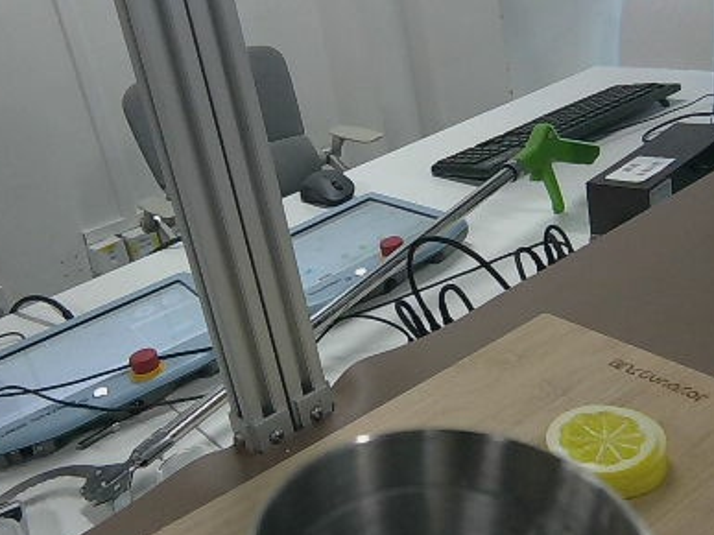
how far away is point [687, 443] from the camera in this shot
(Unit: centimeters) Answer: 48.6 cm
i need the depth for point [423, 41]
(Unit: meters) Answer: 2.572 m
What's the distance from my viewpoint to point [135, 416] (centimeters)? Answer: 85.4 cm
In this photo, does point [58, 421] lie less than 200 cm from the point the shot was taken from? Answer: Yes
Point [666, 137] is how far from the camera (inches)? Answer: 43.5 in
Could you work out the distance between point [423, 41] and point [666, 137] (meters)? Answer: 1.567 m
